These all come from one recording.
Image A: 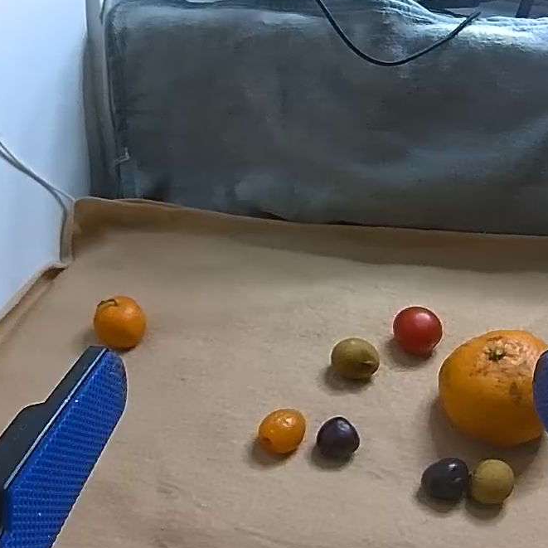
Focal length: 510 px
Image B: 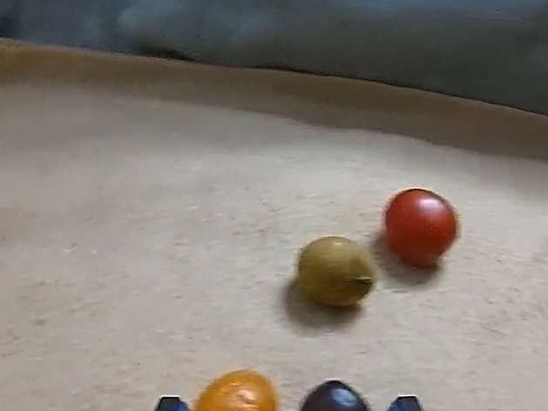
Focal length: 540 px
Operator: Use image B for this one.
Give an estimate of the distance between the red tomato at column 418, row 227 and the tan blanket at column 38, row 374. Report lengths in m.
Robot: 0.155 m.
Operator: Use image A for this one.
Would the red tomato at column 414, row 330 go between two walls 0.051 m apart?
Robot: Yes.
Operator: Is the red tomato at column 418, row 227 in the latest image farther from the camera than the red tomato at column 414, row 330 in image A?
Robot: No.
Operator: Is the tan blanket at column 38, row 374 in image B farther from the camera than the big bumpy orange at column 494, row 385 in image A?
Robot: No.
